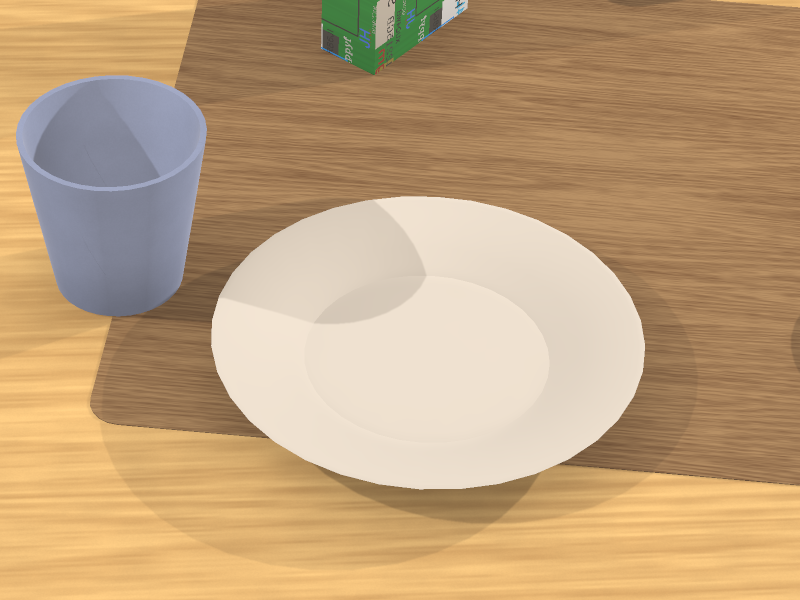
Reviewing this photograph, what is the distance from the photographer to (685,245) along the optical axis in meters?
1.229

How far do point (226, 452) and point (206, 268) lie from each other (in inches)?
5.11

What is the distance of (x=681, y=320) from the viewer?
1.185 metres

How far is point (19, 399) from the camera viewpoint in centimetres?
112.8

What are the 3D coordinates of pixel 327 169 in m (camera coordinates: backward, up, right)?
(-1.265, 0.069, -0.038)

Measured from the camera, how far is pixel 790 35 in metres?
1.372

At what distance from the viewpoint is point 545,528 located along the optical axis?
3.536ft

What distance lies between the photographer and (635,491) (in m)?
1.097

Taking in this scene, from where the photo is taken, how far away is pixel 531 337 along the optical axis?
1.166 meters

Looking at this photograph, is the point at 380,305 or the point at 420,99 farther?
the point at 420,99

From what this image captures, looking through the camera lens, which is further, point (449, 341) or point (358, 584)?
point (449, 341)

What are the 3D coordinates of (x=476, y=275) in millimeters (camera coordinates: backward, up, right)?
(-1197, 12, 38)

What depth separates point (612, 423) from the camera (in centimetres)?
110.2

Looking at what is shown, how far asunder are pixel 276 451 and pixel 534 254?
0.179m

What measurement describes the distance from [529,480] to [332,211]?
192mm

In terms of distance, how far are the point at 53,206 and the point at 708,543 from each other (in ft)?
1.118

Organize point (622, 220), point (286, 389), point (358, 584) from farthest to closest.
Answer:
1. point (622, 220)
2. point (286, 389)
3. point (358, 584)
